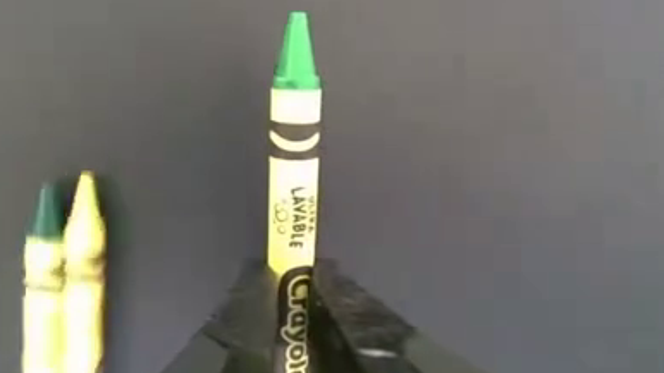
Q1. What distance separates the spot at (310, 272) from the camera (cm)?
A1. The camera sees the spot at (310, 272) at a depth of 10.3 cm.

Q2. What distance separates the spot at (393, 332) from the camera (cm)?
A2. The camera sees the spot at (393, 332) at a depth of 8.0 cm.

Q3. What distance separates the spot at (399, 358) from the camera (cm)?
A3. The camera sees the spot at (399, 358) at a depth of 7.3 cm.

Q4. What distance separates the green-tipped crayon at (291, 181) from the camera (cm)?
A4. The camera sees the green-tipped crayon at (291, 181) at a depth of 10.0 cm.

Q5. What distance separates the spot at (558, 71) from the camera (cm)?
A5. The camera sees the spot at (558, 71) at a depth of 13.9 cm.

